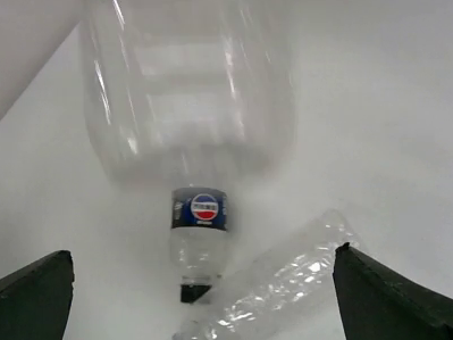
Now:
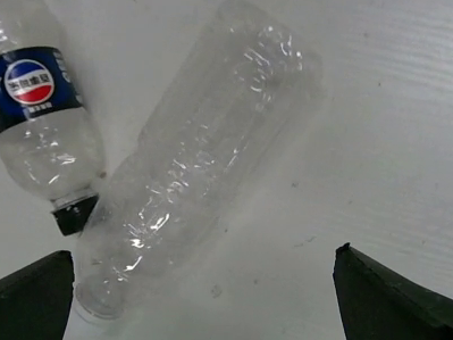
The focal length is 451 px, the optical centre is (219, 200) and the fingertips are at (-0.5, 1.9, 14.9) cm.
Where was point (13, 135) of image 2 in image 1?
[181, 231]
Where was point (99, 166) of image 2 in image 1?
[219, 269]
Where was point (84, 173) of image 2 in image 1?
[209, 270]
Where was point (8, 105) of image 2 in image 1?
[187, 214]
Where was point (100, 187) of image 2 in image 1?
[215, 282]
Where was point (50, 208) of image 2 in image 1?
[180, 282]
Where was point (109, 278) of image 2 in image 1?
[197, 336]
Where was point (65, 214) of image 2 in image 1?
[187, 288]
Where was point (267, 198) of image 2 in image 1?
[314, 330]
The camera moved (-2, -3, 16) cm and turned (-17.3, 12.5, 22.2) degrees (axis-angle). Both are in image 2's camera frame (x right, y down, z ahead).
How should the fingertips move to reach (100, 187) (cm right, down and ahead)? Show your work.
Match in image 1: (215, 282)
Lens distortion: small
With the camera's turn undone = (215, 282) rotated by (17.3, -12.5, -22.2) degrees = (123, 162)
Disparity in y = 162 - 187 = -25 px
Pixels from centre = 162 - 200 = -38 px
Depth = (focal length * move down - pixels from centre * move ahead) / disparity = (451 * (-3) - (-38) * 16) / (-25) = (-1353 - (-608)) / (-25) = -745 / (-25) = 29.8 cm
Right of the camera = (x - centre x) * depth / focal length = (100 - 219) * 29.8 / 451 = -7.9 cm
Down from the camera = (y - centre y) * depth / focal length = (187 - 200) * 29.8 / 451 = -0.9 cm
From the fingertips = (right, down, depth) - fingertips = (-7.9, -0.9, 29.8) - (-0.5, 1.9, 14.9) = (-7.4, -2.8, 14.9) cm
Would closing now pinch that exact spot? no
